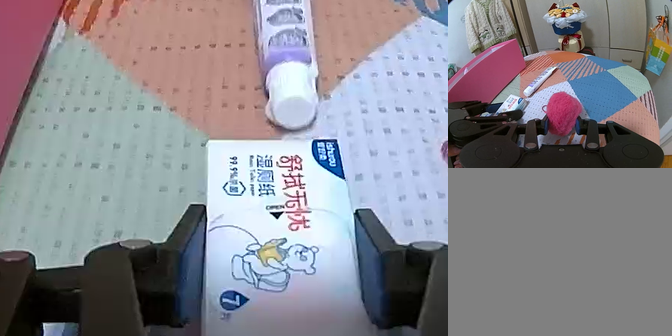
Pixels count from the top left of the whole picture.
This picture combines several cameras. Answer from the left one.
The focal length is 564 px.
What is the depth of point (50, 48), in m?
0.253
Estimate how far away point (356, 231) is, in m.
0.141
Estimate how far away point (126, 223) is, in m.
0.178
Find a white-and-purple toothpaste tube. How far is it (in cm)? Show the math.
Position in the image: (287, 35)
Opposite edges: (257, 47), (314, 42)
Size in pixels = sqrt((314 - 257)**2 + (47 - 42)**2) = 57 px
Real size ~ 2.3 cm
Distance from the camera = focal length * real size / size in pixels = 564 * 2.3 / 57 = 22.8 cm
